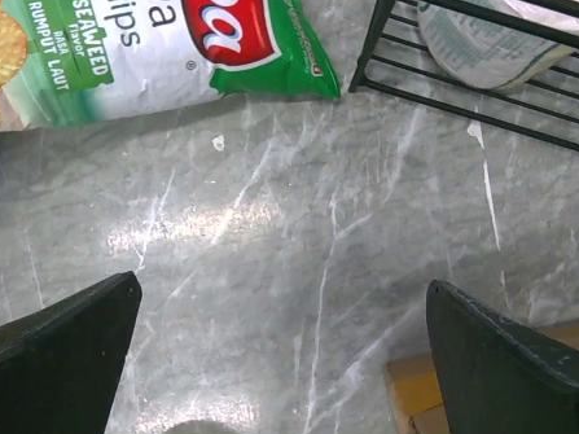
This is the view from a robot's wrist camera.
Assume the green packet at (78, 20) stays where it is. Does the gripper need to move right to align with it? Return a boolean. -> false
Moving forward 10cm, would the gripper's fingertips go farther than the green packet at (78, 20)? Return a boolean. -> false
